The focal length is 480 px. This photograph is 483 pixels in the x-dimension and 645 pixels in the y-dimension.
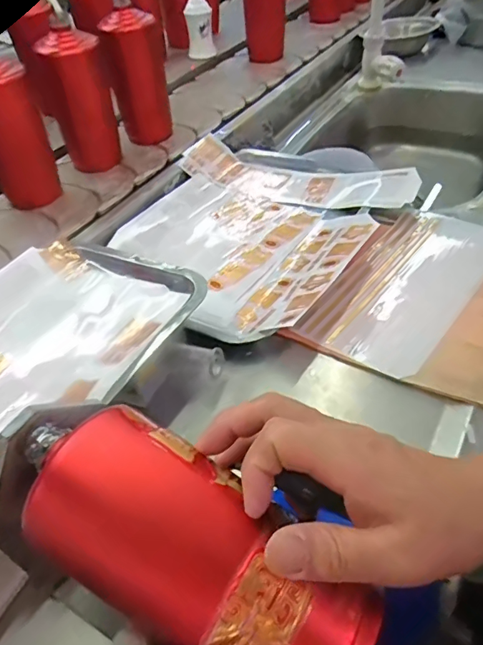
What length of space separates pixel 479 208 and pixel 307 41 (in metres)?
0.668

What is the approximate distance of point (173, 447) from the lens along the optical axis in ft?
0.817

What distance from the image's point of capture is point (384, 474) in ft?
0.698

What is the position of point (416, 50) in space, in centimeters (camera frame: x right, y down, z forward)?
(37.4, -58.1, 103.5)

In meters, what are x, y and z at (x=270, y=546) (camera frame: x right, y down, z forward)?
(0.012, 0.093, 0.201)

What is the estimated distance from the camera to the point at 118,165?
72.5 cm

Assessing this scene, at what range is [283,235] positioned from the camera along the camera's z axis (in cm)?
58.0

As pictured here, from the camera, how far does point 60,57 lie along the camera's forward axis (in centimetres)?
61.7

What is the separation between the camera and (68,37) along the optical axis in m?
0.616

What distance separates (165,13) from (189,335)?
2.875 ft

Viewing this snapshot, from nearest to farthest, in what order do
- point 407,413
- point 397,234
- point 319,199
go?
point 407,413, point 397,234, point 319,199

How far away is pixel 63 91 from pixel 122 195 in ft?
0.510

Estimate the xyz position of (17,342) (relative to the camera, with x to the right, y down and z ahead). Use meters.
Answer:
(-0.202, 0.018, 0.436)

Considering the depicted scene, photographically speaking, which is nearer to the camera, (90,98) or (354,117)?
(90,98)

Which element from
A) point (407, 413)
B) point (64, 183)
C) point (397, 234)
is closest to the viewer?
point (407, 413)

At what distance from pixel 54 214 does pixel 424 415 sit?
1.691ft

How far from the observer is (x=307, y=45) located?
3.404ft

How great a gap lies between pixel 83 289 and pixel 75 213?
0.632 ft

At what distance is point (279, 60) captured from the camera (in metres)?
0.971

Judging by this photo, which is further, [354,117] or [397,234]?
[354,117]

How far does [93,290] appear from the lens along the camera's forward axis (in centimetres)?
48.1

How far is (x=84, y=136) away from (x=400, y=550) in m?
0.669
